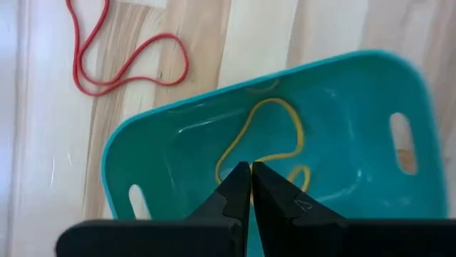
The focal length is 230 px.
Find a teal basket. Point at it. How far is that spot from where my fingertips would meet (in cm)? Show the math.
Where the fingertips would meet: pixel (251, 171), depth ≈ 11.0 cm
Teal basket: pixel (356, 107), depth ≈ 15.1 cm
Forward = object depth − fingertip depth = 15.1 − 11.0 = 4.1 cm
Right of the fingertips ≈ 7.3 cm
Down from the fingertips ≈ -3.4 cm
Total distance = √(forward² + right² + down²) = √(4.1² + 7.3² + (-3.4)²) = 9.0 cm
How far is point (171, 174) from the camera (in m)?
0.167
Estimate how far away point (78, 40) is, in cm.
15.9
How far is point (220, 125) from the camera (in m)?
0.163
